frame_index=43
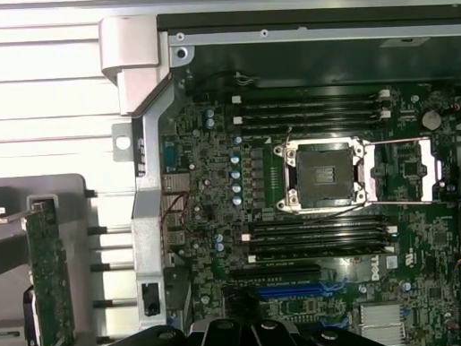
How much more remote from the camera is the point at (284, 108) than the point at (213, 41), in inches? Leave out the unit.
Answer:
5.8
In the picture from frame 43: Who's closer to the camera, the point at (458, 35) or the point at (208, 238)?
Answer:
point at (458, 35)
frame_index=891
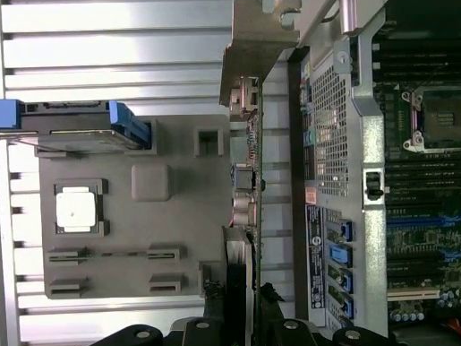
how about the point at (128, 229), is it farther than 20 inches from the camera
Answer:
no
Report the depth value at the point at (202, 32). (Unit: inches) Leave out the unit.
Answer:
16.4
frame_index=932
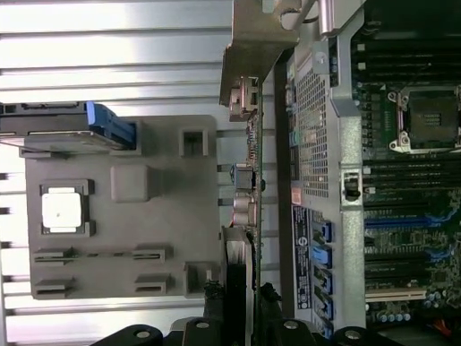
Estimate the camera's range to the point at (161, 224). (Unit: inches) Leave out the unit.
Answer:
16.0
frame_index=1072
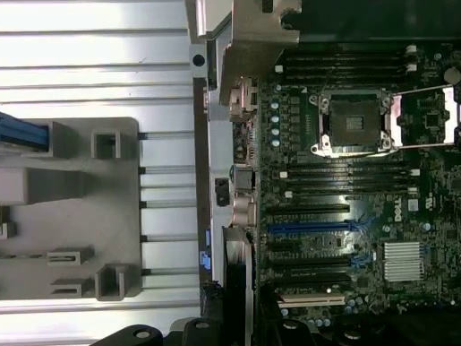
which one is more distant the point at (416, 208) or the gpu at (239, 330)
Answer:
point at (416, 208)
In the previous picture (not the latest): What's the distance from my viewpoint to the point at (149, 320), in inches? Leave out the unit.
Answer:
16.0
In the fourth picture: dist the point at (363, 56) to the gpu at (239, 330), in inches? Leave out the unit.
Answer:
14.2
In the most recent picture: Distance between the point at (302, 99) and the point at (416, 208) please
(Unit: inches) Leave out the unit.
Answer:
7.2
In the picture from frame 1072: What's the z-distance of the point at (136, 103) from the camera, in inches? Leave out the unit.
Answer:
16.3
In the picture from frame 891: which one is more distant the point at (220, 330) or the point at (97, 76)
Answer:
point at (97, 76)
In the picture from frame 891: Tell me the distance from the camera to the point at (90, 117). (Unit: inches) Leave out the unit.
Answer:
10.0
